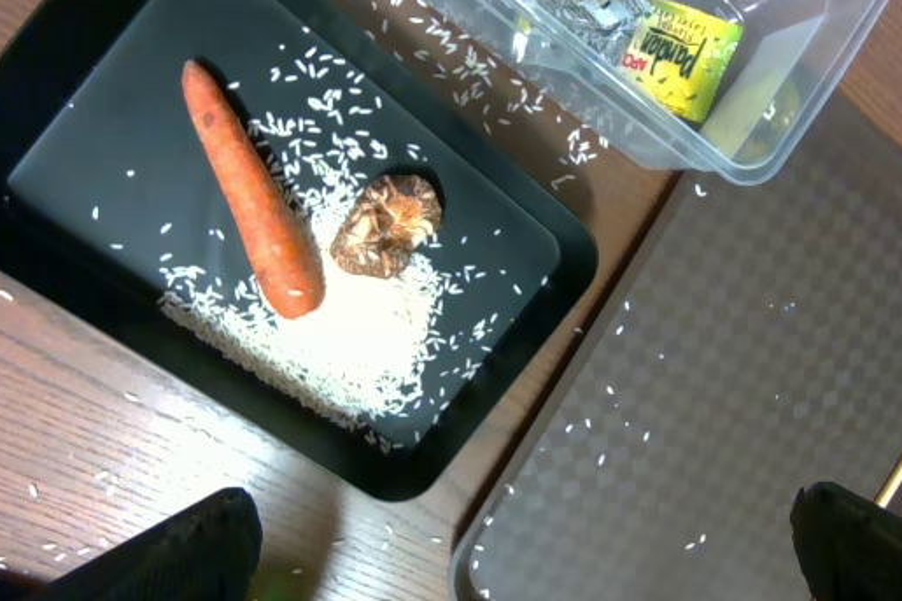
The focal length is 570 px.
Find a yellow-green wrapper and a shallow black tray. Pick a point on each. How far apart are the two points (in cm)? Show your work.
Yellow-green wrapper: at (685, 41), depth: about 32.3 cm
Shallow black tray: at (51, 149), depth: about 27.9 cm
Offset in the image plane: about 33.5 cm
Depth offset = 32.3 - 27.9 = 4.4 cm
Distance = sqrt(offset in the image plane^2 + depth offset^2) = sqrt(33.5^2 + 4.4^2) = 33.8 cm
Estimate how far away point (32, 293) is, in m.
0.255
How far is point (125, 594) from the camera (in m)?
0.065
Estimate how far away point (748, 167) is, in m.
0.259
